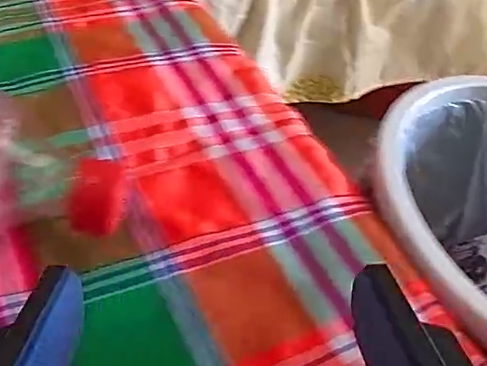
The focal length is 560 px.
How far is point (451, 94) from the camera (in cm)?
36.0
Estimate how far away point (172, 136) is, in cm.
28.2
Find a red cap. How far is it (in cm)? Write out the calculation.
Location: (99, 185)
Opposite edges: (92, 235), (101, 159)
Apparent size = √((101 - 92)² + (235 - 159)²) = 77 px
Actual size ≈ 2.9 cm
Distance = focal length · actual size / apparent size = 560 · 2.9 / 77 = 21.1 cm
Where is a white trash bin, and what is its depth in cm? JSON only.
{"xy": [476, 156], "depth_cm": 39.0}
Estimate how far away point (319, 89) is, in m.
0.752
